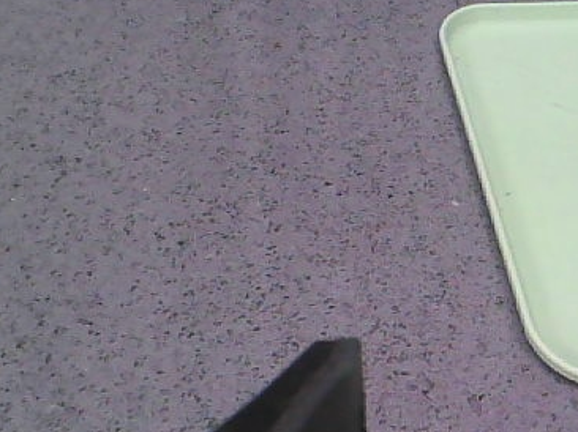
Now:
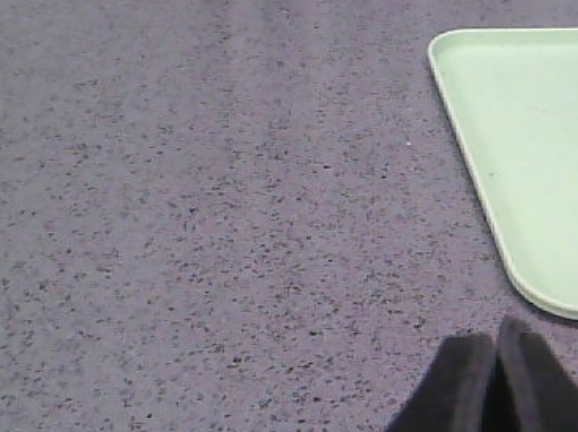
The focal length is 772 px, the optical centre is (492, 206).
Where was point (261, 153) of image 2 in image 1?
[256, 166]
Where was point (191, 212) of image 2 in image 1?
[181, 245]
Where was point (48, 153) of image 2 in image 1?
[22, 169]
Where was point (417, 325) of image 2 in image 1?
[425, 390]
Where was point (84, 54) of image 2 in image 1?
[60, 34]
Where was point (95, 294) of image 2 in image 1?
[77, 353]
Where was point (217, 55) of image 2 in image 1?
[206, 35]
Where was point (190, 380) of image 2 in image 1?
out of view
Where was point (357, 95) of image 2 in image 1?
[362, 88]
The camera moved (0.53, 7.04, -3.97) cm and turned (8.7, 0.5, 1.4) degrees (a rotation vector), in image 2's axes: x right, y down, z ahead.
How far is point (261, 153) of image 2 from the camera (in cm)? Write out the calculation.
Same point in image 1: (256, 166)
Lens distortion: small
Corrected for the turn = (256, 166) rotated by (-8.7, -0.5, -1.4) degrees = (248, 289)
Parallax in y = 289 - 153 = 136 px
Pixels from centre = 289 - 206 = 83 px
Depth = (focal length * move down - pixels from centre * move ahead) / parallax = (772 * 7.04 - 83 * (-3.97)) / 136 = (5434.88 - (-329.51)) / 136 = 5764.39 / 136 = 42.4 cm
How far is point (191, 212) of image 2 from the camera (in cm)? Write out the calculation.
Same point in image 1: (181, 245)
Lens distortion: small
Corrected for the turn = (181, 245) rotated by (-8.7, -0.5, -1.4) degrees = (169, 373)
Parallax in y = 373 - 212 = 161 px
Pixels from centre = 373 - 206 = 167 px
Depth = (focal length * move down - pixels from centre * move ahead) / parallax = (772 * 7.04 - 167 * (-3.97)) / 161 = (5434.88 - (-662.99)) / 161 = 6097.87 / 161 = 37.9 cm
